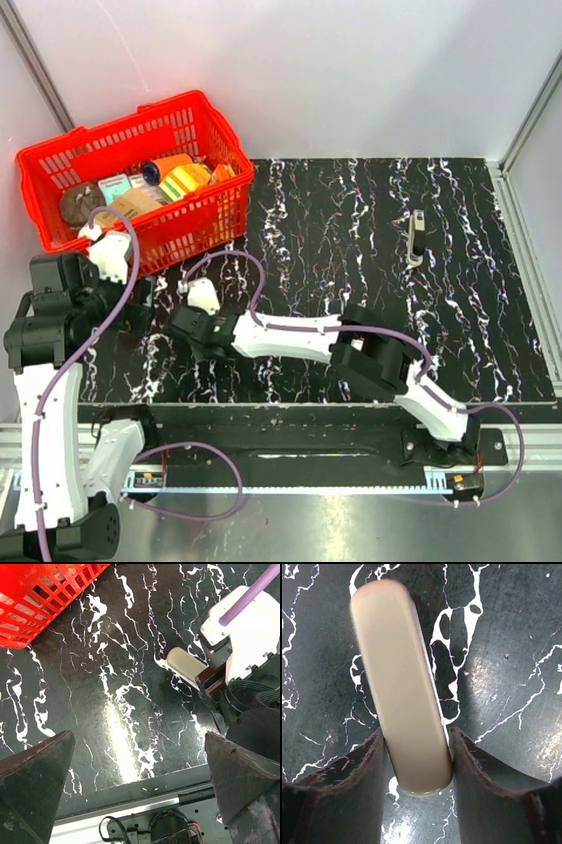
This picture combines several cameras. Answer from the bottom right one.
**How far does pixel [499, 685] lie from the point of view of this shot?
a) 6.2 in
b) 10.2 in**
a) 6.2 in

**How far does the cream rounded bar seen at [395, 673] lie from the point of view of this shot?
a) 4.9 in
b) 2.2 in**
a) 4.9 in

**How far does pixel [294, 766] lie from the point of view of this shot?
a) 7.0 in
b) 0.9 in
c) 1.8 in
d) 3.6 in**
a) 7.0 in

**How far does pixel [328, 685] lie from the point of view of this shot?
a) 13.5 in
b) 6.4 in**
b) 6.4 in

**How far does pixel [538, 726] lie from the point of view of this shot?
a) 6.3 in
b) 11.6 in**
a) 6.3 in

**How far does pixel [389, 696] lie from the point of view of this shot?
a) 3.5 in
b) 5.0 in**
b) 5.0 in

